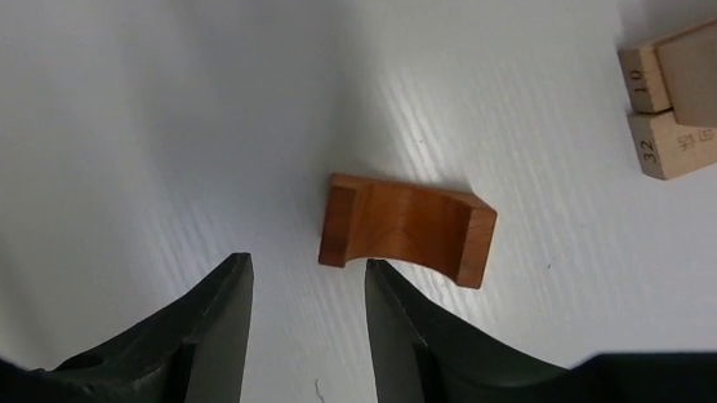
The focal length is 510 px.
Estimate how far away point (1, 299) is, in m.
0.225
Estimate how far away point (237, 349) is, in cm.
12.4
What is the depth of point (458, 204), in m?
0.188
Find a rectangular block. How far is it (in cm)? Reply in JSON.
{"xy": [672, 151], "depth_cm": 18.4}
